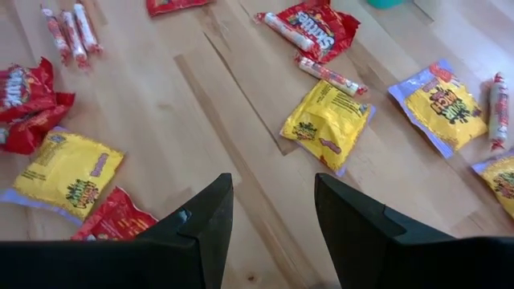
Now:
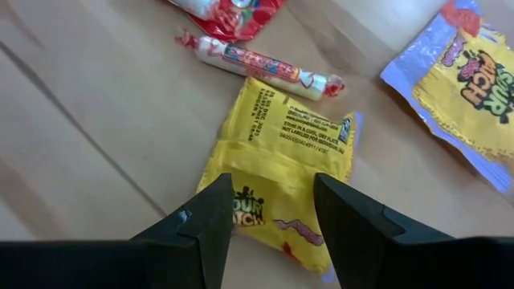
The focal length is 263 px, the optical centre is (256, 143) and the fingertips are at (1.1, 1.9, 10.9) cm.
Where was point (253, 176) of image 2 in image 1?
[315, 115]
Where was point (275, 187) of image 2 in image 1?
[324, 121]
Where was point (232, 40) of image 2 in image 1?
[316, 61]
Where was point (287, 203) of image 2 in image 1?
[328, 130]
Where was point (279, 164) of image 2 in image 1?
[328, 113]
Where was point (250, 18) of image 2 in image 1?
[326, 54]
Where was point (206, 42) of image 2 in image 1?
[304, 59]
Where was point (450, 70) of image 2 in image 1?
[426, 93]
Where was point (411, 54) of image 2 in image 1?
[406, 83]
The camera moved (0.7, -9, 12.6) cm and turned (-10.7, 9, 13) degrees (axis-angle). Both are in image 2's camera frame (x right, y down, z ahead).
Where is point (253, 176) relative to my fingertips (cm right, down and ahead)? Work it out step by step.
Same point in image 1: (315, 115)
Lens distortion: small
Without the rotation = (315, 115) rotated by (10.7, -9, -13) degrees = (261, 57)
Disparity in y = 57 − 176 = -119 px
Pixels from centre = 57 − 143 = -86 px
Depth = (focal length × move down − pixels from centre × move ahead) ÷ disparity = (263 × (-9) − (-86) × 12.6) ÷ (-119) = (-2367 − (-1083.6)) ÷ (-119) = -1283.4 ÷ (-119) = 10.8 cm
Right of the camera = (x − centre x) × depth ÷ focal length = (253 − 256) × 10.8 ÷ 263 = -0.1 cm
Down from the camera = (y − centre y) × depth ÷ focal length = (176 − 143) × 10.8 ÷ 263 = 1.4 cm
Offset = (right, down, depth) − fingertips = (-0.1, 1.4, 10.8) − (1.1, 1.9, 10.9) = (-1.2, -0.5, -0.1) cm
Between the fingers? yes
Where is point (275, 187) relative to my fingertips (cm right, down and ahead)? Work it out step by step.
Same point in image 1: (324, 121)
Lens distortion: small
Without the rotation = (324, 121) rotated by (10.7, -9, -13) degrees = (271, 61)
Disparity in y = 61 − 187 = -126 px
Pixels from centre = 61 − 143 = -82 px
Depth = (focal length × move down − pixels from centre × move ahead) ÷ disparity = (263 × (-9) − (-82) × 12.6) ÷ (-126) = (-2367 − (-1033.2)) ÷ (-126) = -1333.8 ÷ (-126) = 10.6 cm
Right of the camera = (x − centre x) × depth ÷ focal length = (275 − 256) × 10.6 ÷ 263 = 0.8 cm
Down from the camera = (y − centre y) × depth ÷ focal length = (187 − 143) × 10.6 ÷ 263 = 1.8 cm
Offset = (right, down, depth) − fingertips = (0.8, 1.8, 10.6) − (1.1, 1.9, 10.9) = (-0.3, -0.1, -0.3) cm
Between the fingers? yes
